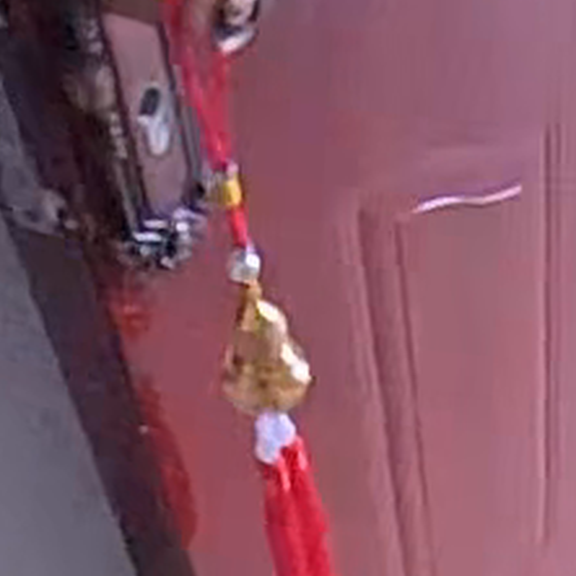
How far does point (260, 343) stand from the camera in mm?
549

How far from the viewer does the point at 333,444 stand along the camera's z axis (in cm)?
116.5

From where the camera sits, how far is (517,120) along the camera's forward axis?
1244 millimetres

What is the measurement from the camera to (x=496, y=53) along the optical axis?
3.843ft

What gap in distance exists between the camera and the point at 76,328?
0.59 metres

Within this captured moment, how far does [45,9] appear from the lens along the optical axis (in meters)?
0.45

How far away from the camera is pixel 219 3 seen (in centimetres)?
43.3
